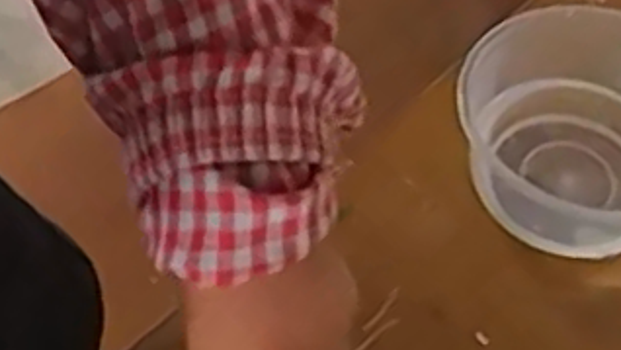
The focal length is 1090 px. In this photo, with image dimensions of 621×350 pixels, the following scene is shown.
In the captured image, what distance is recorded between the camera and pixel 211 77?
322 millimetres

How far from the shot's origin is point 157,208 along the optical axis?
33.2cm

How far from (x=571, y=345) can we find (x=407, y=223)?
3.62 inches

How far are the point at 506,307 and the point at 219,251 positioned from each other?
0.662 feet

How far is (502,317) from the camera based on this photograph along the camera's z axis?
1.580 ft

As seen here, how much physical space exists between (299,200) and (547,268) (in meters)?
0.21

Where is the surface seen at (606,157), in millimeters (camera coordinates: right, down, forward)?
(136, -8, 516)

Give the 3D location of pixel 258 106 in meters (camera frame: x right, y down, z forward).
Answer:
(-0.015, -0.020, 0.325)

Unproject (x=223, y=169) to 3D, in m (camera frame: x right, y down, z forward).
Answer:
(-0.026, -0.002, 0.320)

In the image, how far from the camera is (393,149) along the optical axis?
0.53 meters

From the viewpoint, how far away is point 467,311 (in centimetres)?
48.4

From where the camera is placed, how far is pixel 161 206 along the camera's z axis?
1.088 ft

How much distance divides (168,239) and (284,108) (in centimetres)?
5.2

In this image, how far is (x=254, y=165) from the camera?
1.063 ft

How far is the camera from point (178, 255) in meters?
0.33

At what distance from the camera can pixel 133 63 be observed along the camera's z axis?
1.064 ft

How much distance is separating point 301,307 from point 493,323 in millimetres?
173
